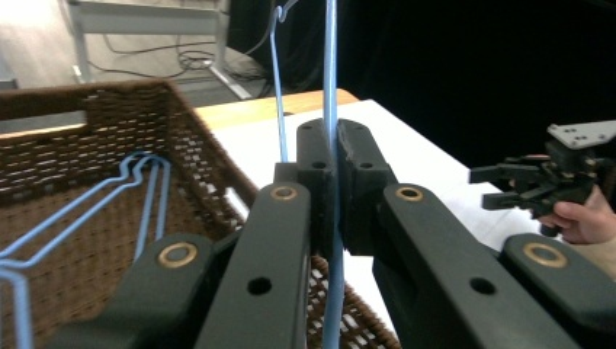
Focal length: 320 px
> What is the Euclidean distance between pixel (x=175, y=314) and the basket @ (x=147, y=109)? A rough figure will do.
373 mm
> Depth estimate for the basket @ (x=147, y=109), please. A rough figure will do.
369 mm
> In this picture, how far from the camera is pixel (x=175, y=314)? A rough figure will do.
50 mm
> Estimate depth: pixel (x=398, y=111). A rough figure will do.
1229 mm
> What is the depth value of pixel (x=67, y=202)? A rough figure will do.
335 mm
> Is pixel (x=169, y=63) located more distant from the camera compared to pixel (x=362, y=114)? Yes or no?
Yes
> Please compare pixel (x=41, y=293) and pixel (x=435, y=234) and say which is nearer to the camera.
Pixel (x=435, y=234)
